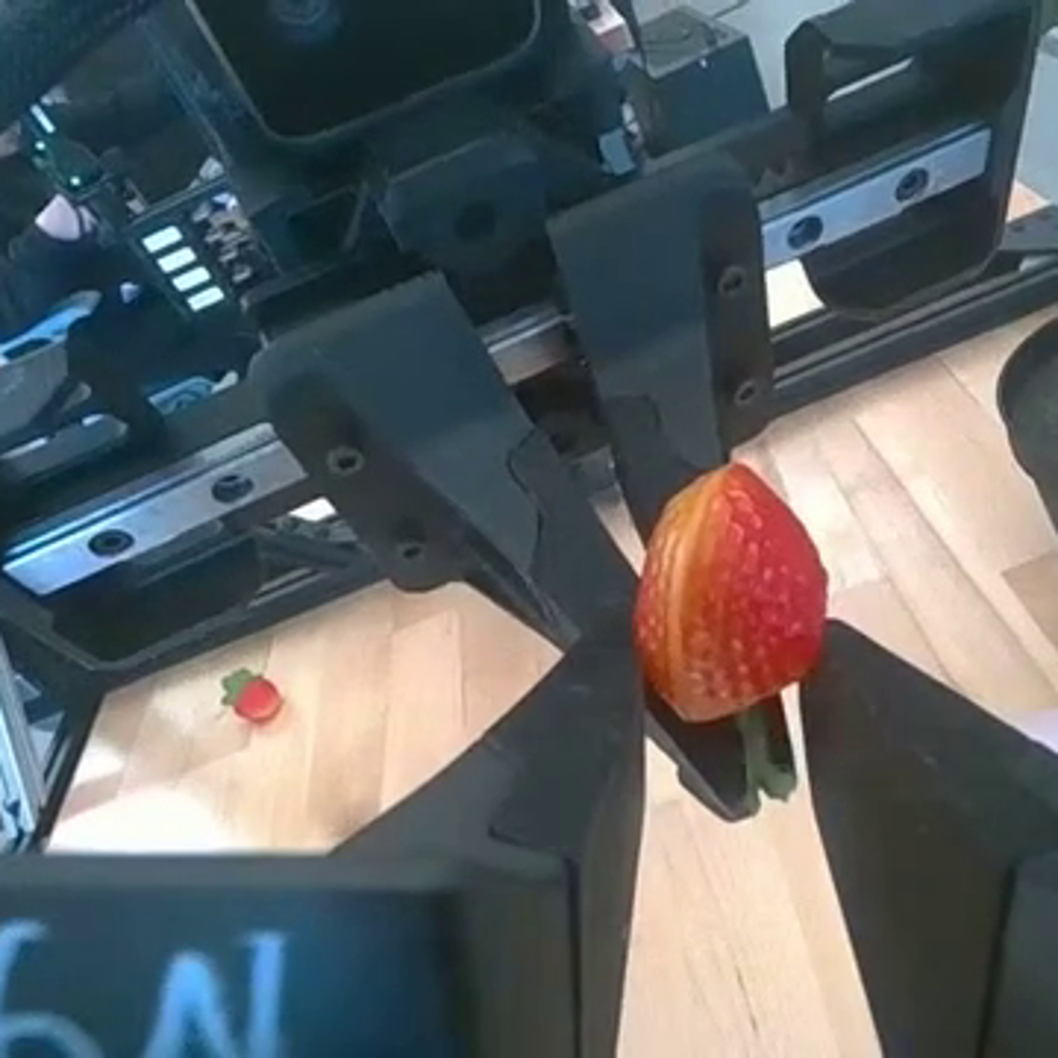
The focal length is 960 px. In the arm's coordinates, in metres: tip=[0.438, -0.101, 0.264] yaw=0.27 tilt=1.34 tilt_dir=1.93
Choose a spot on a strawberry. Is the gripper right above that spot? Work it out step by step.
Strawberry: at (733, 586)
Where the gripper would land: (727, 694)
Offset right in the picture ~ 0.006 m
Offset up in the picture ~ -0.004 m
Picture right, in the arm's axes = (cos(yaw), sin(yaw)) = (cos(0.27), sin(0.27)) = (0.964, 0.267)
Picture up, in the arm's axes = (-sin(yaw), cos(yaw)) = (-0.267, 0.964)
Move = offset right * picture right + offset up * picture up = 0.006 * (0.964, 0.267) + (-0.004) * (-0.267, 0.964) = (0.007, -0.002) m
Goal = tip + move = (0.438, -0.101) + (0.007, -0.002) = (0.445, -0.103) m
Distance to move = sqrt(0.007**2 + (-0.002)**2) = 0.007 m
Lined up (within 0.02 m)? 0.007 < 0.02, so yes
